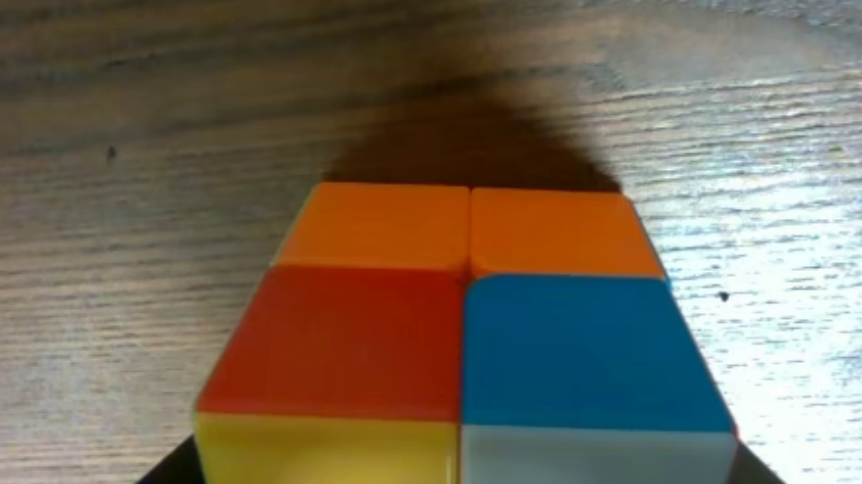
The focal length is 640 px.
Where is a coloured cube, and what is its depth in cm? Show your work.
Position in the image: (543, 232)
Edge pixels: (471, 233), (645, 233)
Size in pixels = 645 - 471 = 174 px
True size ≈ 2.4 cm
Distance from the camera = focal length · true size / size in pixels = 640 · 2.4 / 174 = 8.8 cm
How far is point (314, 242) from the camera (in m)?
0.084
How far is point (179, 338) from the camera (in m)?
0.118
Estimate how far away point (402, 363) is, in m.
0.065
